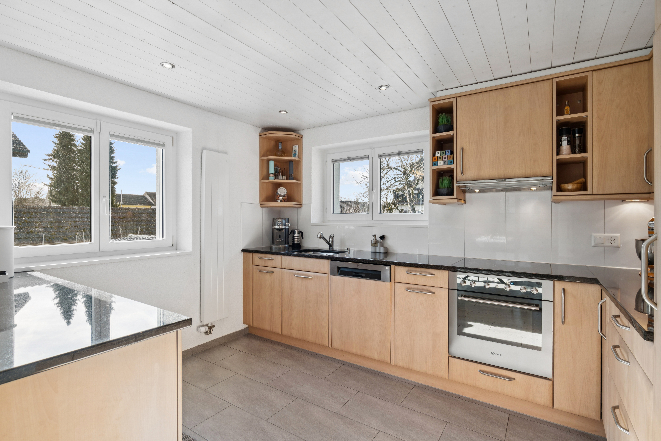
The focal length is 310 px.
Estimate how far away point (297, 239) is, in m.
3.321
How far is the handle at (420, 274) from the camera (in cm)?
227.2
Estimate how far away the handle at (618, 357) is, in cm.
124.1
